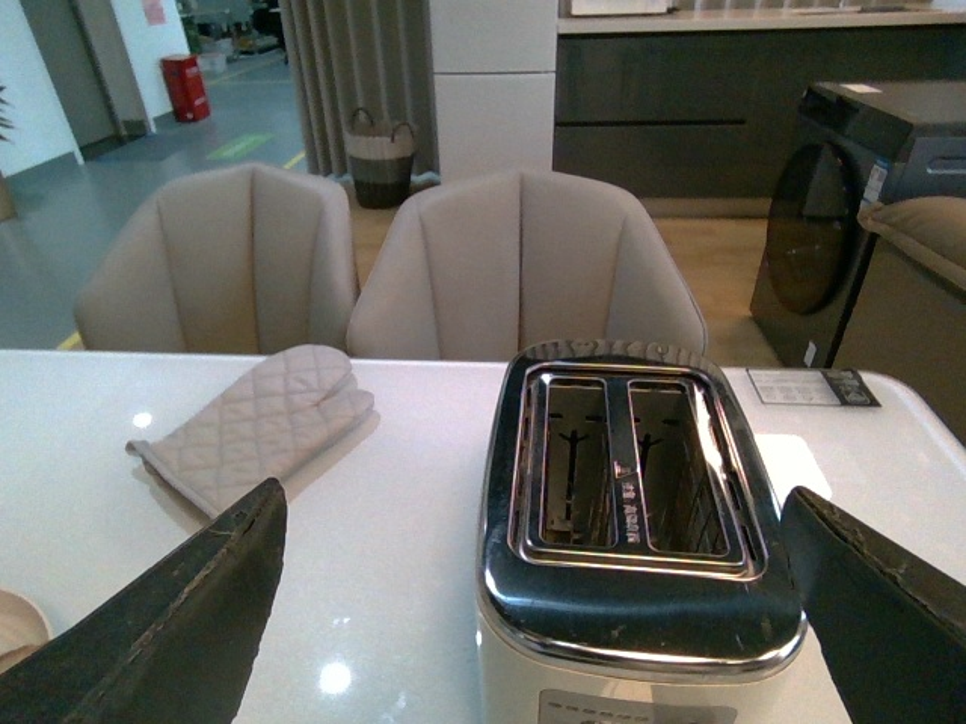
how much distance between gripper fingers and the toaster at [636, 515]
221 mm

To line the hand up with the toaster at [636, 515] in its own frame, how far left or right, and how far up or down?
right by 69 mm; down by 146 mm

